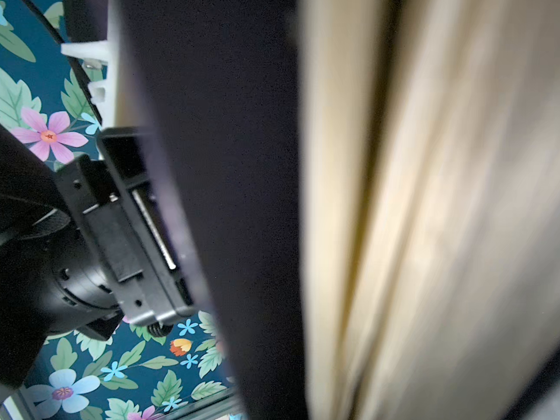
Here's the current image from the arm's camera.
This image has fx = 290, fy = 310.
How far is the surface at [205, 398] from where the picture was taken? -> 0.683 m.
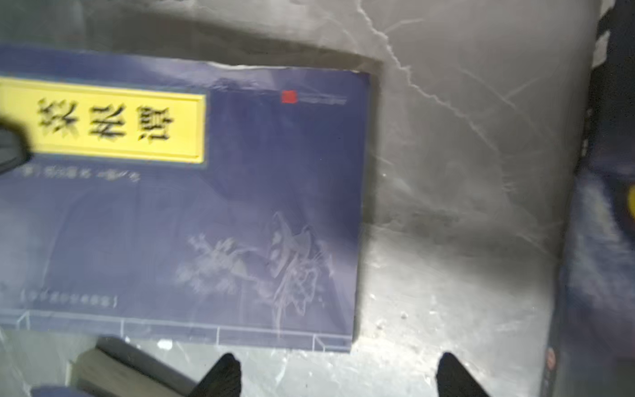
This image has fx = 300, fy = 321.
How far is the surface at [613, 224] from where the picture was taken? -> 0.105 m.
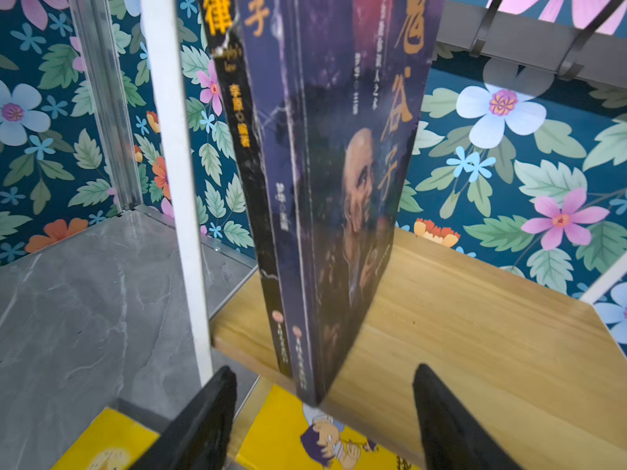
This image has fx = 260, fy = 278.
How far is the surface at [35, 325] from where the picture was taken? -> 0.351 m.
